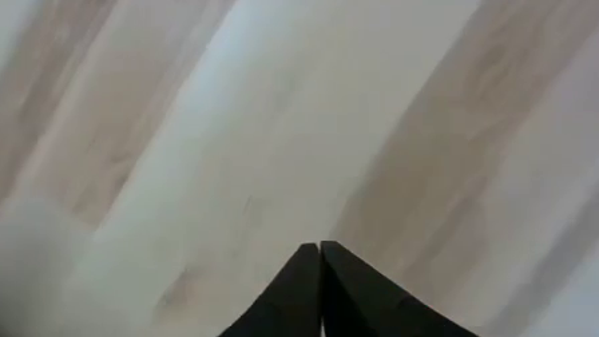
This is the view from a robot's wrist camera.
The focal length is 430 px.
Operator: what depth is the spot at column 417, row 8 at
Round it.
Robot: 19 cm
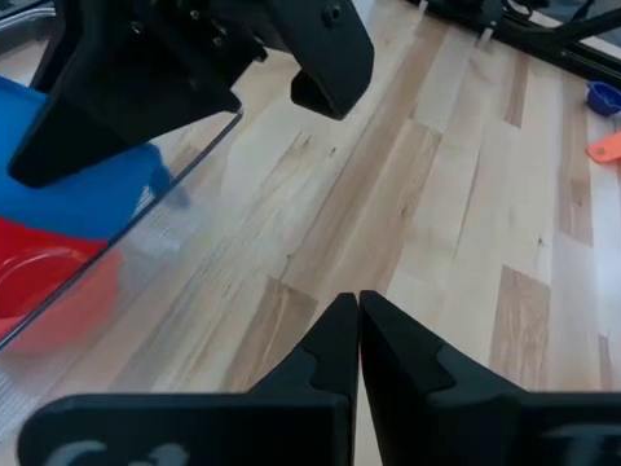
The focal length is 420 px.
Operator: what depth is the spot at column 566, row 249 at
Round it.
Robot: 39 cm
